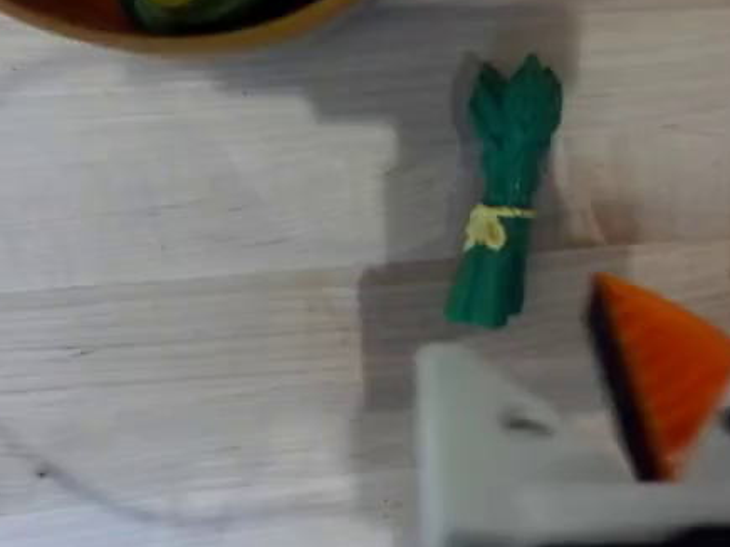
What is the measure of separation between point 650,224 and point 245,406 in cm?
18.3

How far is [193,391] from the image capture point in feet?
0.833

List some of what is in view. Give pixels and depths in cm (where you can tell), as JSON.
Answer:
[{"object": "dark green vegetable", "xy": [500, 198], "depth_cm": 21.8}, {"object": "bare white holder", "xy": [479, 442]}]

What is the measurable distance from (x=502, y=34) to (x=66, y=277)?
18.8 cm

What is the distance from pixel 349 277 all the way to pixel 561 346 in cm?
9.5

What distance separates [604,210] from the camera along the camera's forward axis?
0.794 feet

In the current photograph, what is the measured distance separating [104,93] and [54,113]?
19 mm

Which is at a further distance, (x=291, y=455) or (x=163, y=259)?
(x=291, y=455)

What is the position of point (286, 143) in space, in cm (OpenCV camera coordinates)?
(-2.9, -4.9, 23.3)

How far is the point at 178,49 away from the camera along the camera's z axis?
0.133 metres

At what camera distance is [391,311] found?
24.9 cm

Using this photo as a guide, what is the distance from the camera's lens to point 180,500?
265 millimetres

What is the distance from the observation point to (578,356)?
0.841 ft

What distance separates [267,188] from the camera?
23.6 cm

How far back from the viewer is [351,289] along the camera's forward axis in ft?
0.808

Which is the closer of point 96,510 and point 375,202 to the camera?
point 375,202

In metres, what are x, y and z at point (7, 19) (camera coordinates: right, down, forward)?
(-0.121, -0.087, 0.221)
